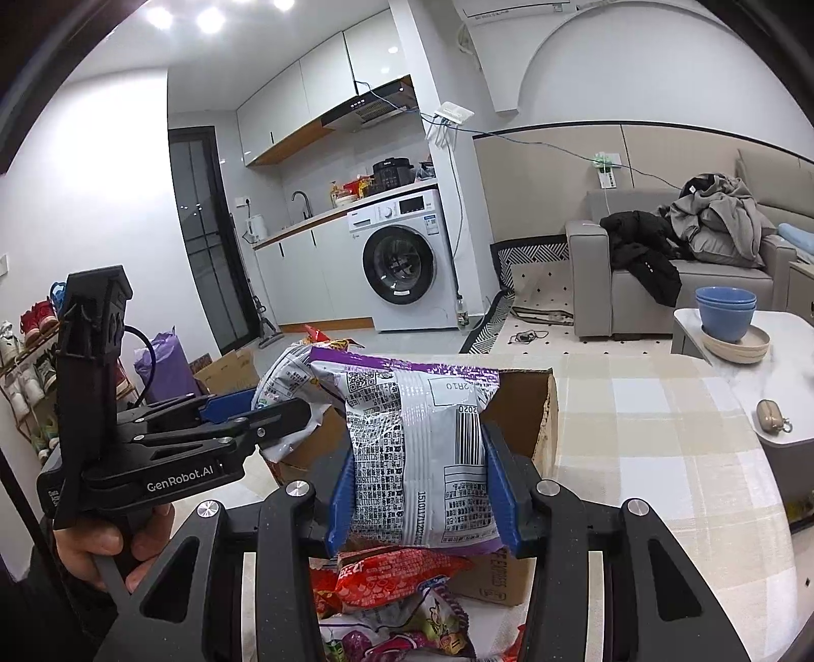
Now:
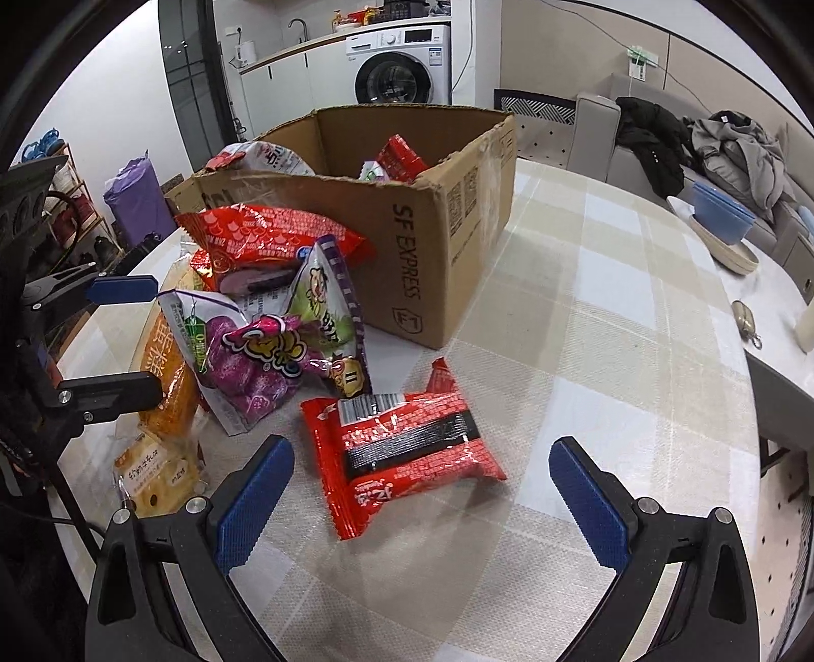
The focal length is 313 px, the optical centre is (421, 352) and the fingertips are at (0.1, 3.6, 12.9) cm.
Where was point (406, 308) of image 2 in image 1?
[493, 590]
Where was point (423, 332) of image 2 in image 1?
[506, 599]
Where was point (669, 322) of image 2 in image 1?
[704, 498]
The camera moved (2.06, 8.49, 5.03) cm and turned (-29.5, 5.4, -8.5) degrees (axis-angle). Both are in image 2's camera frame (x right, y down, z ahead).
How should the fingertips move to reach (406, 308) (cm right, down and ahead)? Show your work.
Same point in image 1: (493, 590)
Lens distortion: too large to triangulate
Depth by eye: about 16.9 cm
Right of the camera = (x - centre x) * depth / focal length = (406 - 421) * 16.9 / 313 = -0.8 cm
Down from the camera = (y - centre y) * depth / focal length = (308 - 352) * 16.9 / 313 = -2.4 cm
Offset = (right, down, depth) - fingertips = (-0.8, -2.4, 16.9) - (0.1, 3.6, 12.9) = (-0.9, -6.0, 4.0) cm
Would closing now pinch that exact spot? no
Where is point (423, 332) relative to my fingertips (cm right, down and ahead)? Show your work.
Same point in image 1: (506, 599)
Lens distortion: too large to triangulate
Depth by eye: about 17.9 cm
Right of the camera = (x - centre x) * depth / focal length = (423 - 421) * 17.9 / 313 = 0.1 cm
Down from the camera = (y - centre y) * depth / focal length = (332 - 352) * 17.9 / 313 = -1.1 cm
Offset = (right, down, depth) - fingertips = (0.1, -1.1, 17.9) - (0.1, 3.6, 12.9) = (0.0, -4.7, 5.0) cm
Would closing now pinch that exact spot? no
